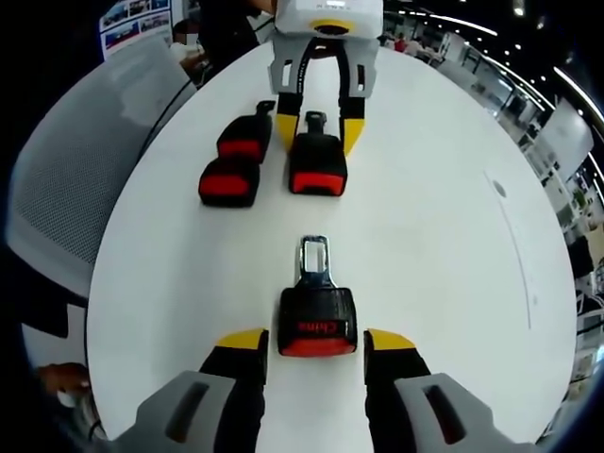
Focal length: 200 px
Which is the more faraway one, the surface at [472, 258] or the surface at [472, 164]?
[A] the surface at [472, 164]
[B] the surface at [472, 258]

A

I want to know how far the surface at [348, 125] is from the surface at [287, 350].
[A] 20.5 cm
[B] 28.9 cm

A

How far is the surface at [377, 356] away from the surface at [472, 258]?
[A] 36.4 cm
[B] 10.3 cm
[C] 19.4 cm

C

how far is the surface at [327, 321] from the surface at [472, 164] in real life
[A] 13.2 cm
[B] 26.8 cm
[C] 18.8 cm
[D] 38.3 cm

D

